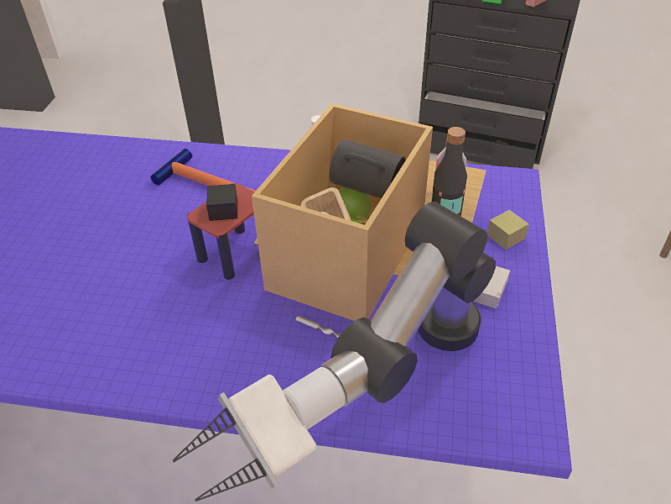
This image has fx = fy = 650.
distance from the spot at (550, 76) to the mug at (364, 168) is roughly 1784 mm
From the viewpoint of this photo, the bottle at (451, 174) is 1161 mm away.
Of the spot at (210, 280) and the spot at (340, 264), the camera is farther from the spot at (210, 280).
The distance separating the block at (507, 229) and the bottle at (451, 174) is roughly 166 mm.
